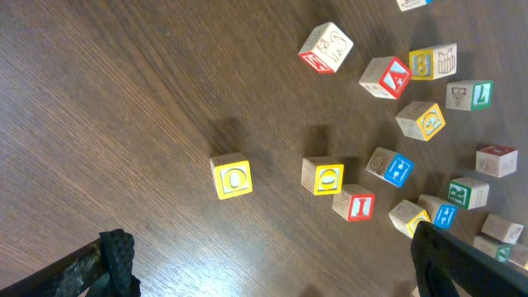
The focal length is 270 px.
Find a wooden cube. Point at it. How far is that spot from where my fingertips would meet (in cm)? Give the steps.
Where the fingertips would meet: at (261, 244), depth ≈ 9.5 cm
Wooden cube: at (327, 46), depth ≈ 22.8 cm
Forward = object depth - fingertip depth = 22.8 - 9.5 = 13.3 cm
Right of the fingertips ≈ 5.5 cm
Down from the fingertips ≈ -12.1 cm
Total distance = √(forward² + right² + down²) = √(13.3² + 5.5² + (-12.1)²) = 18.8 cm
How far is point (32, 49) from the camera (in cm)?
19.3
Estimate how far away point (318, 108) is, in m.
0.274
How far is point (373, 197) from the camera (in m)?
0.282
